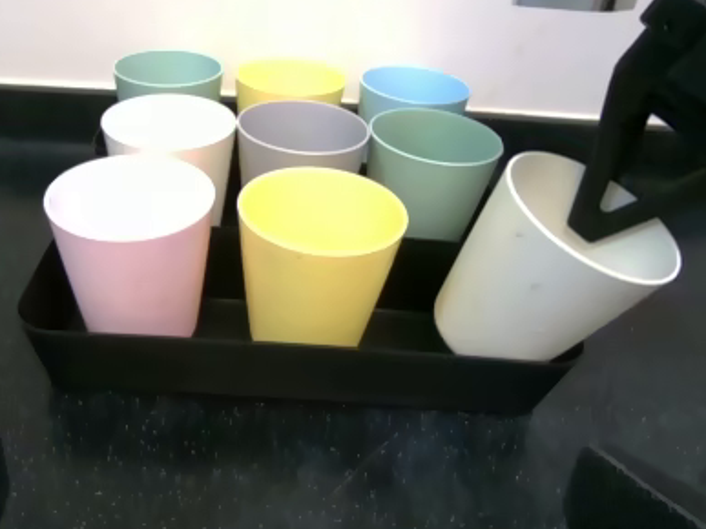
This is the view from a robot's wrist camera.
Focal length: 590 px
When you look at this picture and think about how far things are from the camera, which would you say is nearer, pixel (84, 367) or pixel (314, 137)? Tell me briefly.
The closer one is pixel (84, 367).
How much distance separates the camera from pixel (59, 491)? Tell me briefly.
Somewhere near 0.225 metres.
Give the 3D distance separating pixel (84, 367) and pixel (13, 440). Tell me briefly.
Around 0.044 metres, point to point.
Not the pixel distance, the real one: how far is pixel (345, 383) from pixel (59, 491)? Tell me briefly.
They're about 0.134 metres apart.
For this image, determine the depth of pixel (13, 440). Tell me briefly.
It's roughly 0.240 metres from the lens.
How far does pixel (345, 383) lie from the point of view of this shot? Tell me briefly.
Roughly 0.278 metres.
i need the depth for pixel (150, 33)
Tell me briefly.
About 0.435 metres.
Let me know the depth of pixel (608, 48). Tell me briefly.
Pixel (608, 48) sits about 0.488 metres away.
